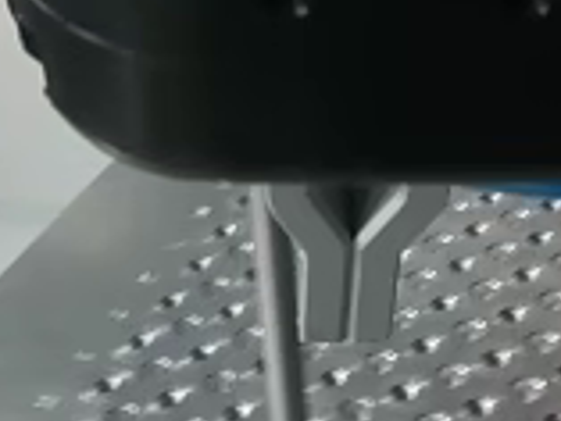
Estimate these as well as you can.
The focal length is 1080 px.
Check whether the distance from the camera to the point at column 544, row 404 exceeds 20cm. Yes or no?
yes
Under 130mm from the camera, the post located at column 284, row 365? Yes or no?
no
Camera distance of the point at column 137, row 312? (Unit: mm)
~328mm
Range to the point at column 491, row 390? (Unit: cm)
~28.6cm
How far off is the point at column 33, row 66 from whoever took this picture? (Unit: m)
~1.521m
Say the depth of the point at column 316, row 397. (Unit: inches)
~11.4in
